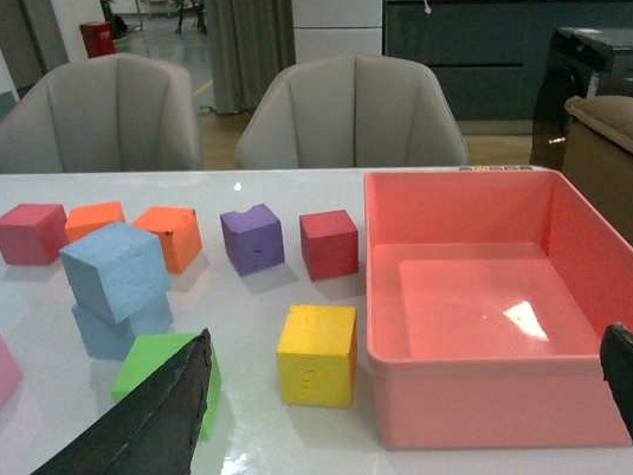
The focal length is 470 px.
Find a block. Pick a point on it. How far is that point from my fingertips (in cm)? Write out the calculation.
Where the fingertips would meet: at (385, 341), depth ≈ 10.0 cm
Block: at (317, 341), depth ≈ 38.9 cm
Forward = object depth - fingertip depth = 38.9 - 10.0 = 28.9 cm
Right of the fingertips ≈ -3.3 cm
Down from the fingertips ≈ 6.5 cm
Distance = sqrt(forward^2 + right^2 + down^2) = sqrt(28.9^2 + (-3.3)^2 + 6.5^2) = 29.8 cm
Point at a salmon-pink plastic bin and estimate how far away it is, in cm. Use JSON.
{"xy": [498, 276], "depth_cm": 56.6}
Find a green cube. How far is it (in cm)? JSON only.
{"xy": [152, 351], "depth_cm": 37.8}
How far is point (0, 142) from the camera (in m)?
1.008
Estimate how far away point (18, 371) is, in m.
0.436
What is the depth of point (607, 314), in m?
0.458
